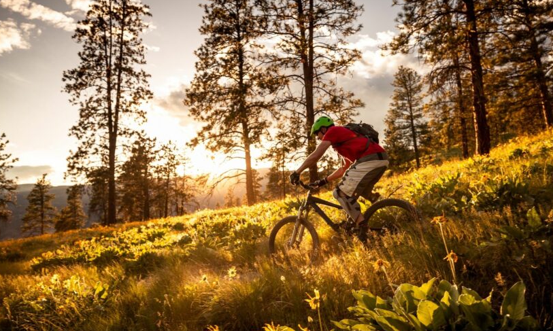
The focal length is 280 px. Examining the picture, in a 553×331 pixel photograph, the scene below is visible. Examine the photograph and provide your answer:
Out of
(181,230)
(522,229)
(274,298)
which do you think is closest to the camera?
(522,229)

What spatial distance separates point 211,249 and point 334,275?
12.4ft

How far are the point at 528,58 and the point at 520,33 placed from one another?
222 inches

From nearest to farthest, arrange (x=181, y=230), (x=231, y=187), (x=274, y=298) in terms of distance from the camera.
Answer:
(x=274, y=298) → (x=181, y=230) → (x=231, y=187)

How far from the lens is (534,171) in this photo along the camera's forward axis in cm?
487

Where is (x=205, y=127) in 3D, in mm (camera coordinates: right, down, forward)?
(-4095, -2215, 15907)

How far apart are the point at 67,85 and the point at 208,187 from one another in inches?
414

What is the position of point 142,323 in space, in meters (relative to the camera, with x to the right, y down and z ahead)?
(-1.50, 1.78, 3.24)

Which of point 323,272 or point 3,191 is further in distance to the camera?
point 3,191

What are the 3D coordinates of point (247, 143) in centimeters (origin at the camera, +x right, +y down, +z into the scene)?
(-158, -121, 1501)

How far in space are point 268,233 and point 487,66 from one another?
10763mm

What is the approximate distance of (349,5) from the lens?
11.9 metres

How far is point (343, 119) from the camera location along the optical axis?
13.0 meters

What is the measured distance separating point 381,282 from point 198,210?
15728 mm

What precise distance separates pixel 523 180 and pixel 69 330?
21.0 feet

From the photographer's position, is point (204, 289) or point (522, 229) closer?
point (522, 229)

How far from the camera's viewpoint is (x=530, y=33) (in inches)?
680

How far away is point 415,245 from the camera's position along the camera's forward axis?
3.30 m

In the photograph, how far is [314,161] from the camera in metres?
4.19

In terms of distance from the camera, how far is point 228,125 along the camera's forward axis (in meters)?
15.2

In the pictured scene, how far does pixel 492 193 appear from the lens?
12.7 ft

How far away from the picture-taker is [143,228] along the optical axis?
39.6 feet
